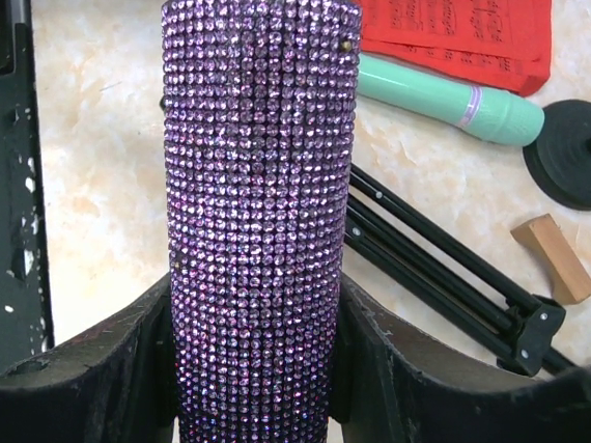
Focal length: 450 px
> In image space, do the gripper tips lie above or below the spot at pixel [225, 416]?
The gripper tips appear above the spot at pixel [225, 416] in the photo.
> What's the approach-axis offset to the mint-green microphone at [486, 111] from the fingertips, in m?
The mint-green microphone at [486, 111] lies ahead of the gripper tips, along the gripper axis, by 0.237 metres.
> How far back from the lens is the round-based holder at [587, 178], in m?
Looking through the camera, the round-based holder at [587, 178] is about 0.406 metres away.
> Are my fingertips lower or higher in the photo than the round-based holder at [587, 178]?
The fingertips are lower in the photo.
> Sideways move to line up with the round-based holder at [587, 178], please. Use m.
Compared with the fingertips, the round-based holder at [587, 178] sits off to the side by 0.293 metres to the right.
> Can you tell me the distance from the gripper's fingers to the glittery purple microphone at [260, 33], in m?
Measured from the fingertips, the glittery purple microphone at [260, 33] is 0.087 metres away.
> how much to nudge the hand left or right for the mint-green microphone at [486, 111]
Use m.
The off-center distance of the mint-green microphone at [486, 111] from the gripper centerline is 0.188 metres to the right.
